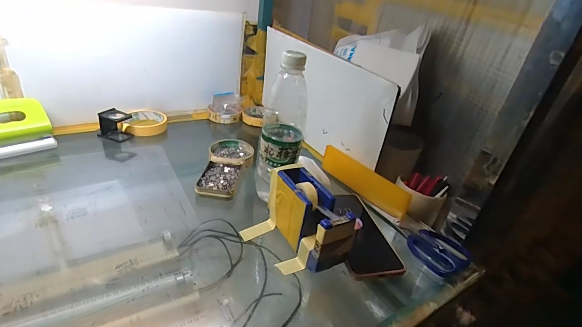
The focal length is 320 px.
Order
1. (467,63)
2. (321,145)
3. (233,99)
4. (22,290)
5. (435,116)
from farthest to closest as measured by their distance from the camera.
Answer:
(233,99) > (321,145) > (435,116) > (467,63) > (22,290)

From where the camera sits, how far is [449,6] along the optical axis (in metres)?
0.538

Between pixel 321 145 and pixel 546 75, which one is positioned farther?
pixel 321 145

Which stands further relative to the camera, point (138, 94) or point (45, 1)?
point (138, 94)

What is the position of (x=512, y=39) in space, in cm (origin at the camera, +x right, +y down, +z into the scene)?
(31.5, -17.7, 45.3)

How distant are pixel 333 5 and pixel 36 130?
706 mm

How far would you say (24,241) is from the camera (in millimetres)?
377

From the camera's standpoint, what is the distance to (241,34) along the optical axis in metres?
0.781

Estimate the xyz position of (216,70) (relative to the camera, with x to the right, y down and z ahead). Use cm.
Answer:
(-18.1, -22.8, 77.6)

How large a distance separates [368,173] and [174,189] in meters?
0.324

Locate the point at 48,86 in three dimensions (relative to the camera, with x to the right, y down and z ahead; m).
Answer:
(-0.459, -0.146, 0.604)

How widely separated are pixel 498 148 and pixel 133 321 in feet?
1.519

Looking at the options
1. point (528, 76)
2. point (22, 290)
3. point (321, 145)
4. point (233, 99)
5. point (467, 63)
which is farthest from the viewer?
point (233, 99)

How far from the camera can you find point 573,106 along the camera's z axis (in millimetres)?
409

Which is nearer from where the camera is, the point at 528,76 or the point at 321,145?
the point at 528,76

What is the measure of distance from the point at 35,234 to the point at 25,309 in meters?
0.113

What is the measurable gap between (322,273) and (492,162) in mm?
340

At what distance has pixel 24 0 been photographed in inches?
21.44

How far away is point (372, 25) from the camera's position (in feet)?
2.355

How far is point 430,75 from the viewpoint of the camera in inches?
23.05

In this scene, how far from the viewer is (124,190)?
1.575 ft

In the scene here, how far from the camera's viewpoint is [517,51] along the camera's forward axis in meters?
0.444

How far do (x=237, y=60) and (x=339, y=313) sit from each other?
61.8cm
